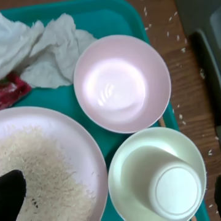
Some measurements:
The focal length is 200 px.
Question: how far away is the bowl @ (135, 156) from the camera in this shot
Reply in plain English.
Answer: Approximately 8.9 in.

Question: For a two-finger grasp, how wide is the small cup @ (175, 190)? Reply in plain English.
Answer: Probably around 2.3 in.

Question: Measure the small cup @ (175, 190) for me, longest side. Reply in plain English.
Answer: 3.3 in or so.

